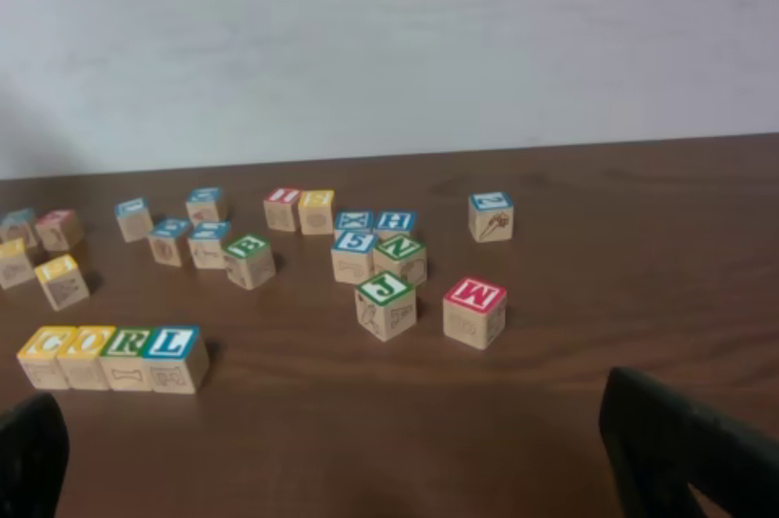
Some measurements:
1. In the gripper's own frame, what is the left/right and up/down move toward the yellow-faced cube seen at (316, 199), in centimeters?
Left by 0.3 cm, then down by 9.8 cm
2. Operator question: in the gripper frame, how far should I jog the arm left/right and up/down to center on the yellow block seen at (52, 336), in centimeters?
Left by 18.2 cm, then down by 14.1 cm
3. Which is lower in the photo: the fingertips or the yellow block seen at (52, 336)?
The fingertips
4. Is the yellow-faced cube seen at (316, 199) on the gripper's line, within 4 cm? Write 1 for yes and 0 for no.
0
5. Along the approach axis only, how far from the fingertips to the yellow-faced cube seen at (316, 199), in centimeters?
37.7 cm
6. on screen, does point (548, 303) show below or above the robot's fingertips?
Above
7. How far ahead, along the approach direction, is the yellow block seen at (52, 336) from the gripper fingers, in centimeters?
22.5 cm
